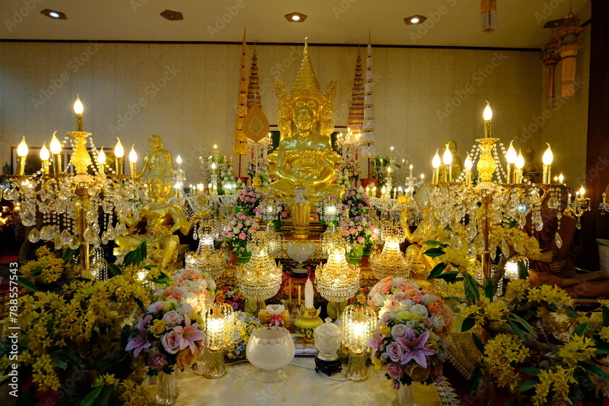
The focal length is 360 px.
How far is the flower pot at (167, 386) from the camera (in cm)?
193.9
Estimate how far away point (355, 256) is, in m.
3.430
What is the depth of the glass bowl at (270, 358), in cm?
209.2
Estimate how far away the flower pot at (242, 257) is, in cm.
343.0
